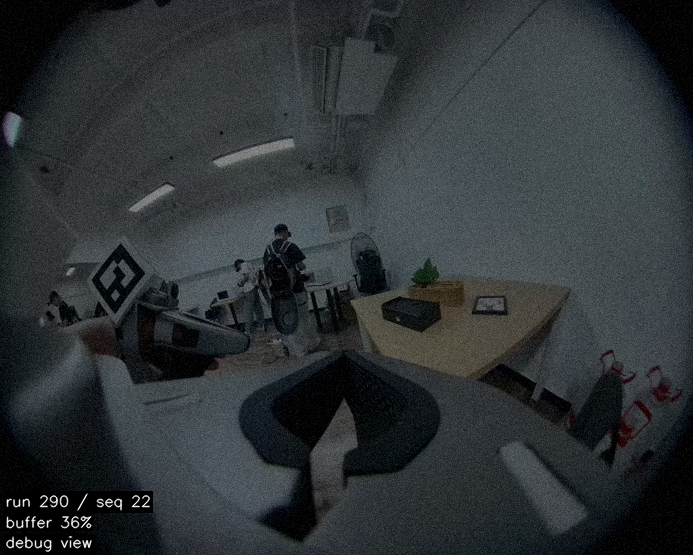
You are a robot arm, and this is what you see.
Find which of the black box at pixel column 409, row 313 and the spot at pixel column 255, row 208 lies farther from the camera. spot at pixel column 255, row 208
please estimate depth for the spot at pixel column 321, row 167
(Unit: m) 3.13
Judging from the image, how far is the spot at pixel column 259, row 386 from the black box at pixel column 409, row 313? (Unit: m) 0.65
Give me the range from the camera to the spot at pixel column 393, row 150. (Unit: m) 1.81
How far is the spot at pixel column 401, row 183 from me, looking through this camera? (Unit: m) 1.91
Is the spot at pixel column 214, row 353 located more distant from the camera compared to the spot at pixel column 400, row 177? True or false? false
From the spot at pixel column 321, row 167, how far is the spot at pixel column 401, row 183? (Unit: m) 2.07
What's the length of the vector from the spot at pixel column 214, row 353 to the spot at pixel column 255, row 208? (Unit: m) 3.88
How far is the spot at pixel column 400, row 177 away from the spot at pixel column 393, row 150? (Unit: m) 0.39
